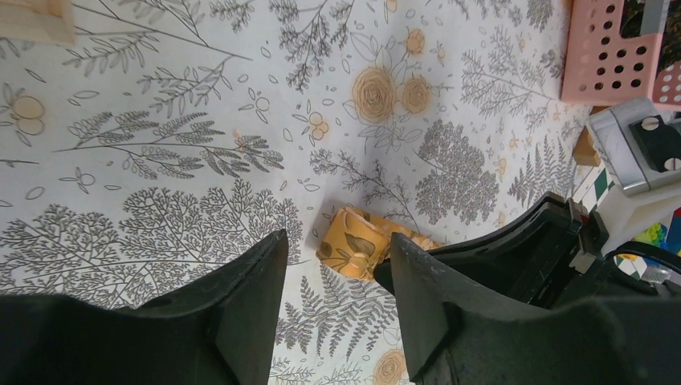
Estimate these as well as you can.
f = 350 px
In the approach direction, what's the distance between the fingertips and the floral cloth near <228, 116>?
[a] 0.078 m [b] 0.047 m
a
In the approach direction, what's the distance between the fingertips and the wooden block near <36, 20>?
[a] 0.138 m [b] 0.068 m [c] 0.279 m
b
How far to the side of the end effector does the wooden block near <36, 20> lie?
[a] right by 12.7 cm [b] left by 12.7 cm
b
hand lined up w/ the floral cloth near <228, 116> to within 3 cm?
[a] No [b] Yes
a
